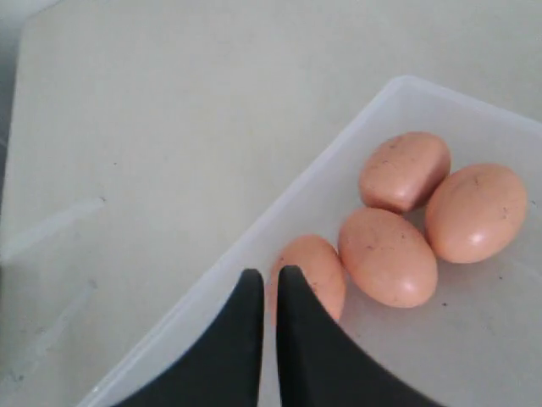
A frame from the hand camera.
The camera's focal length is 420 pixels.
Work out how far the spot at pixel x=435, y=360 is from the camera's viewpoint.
0.215m

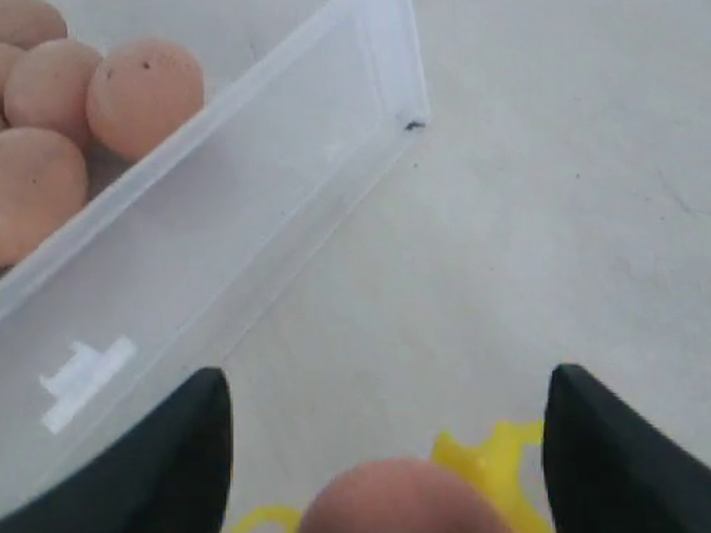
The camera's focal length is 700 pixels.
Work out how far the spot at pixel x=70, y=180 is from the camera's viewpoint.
0.266m

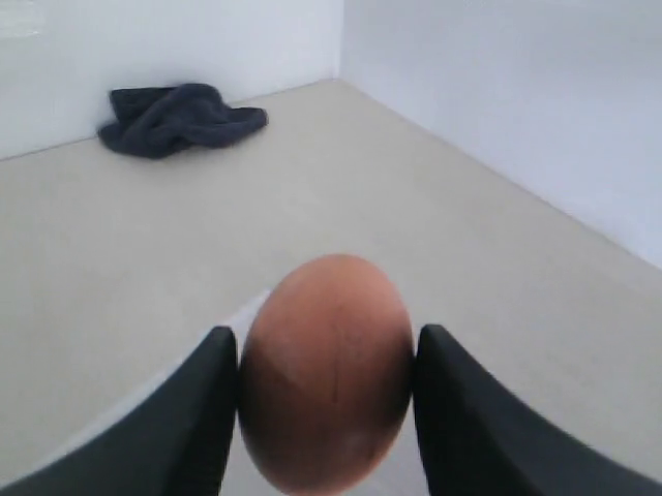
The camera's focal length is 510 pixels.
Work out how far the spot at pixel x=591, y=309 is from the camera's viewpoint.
0.453m

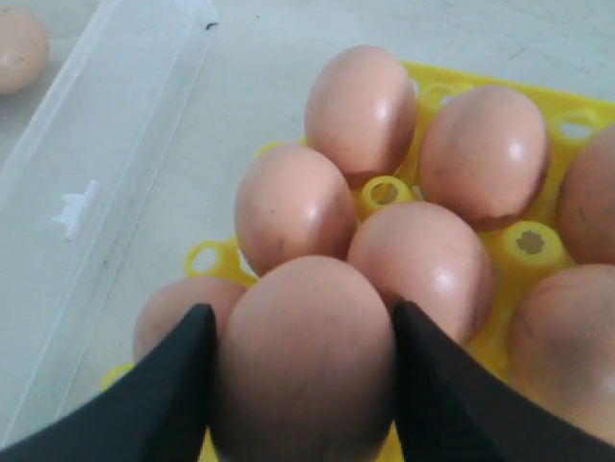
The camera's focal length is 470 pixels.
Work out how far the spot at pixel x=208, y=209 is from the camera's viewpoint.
0.244m

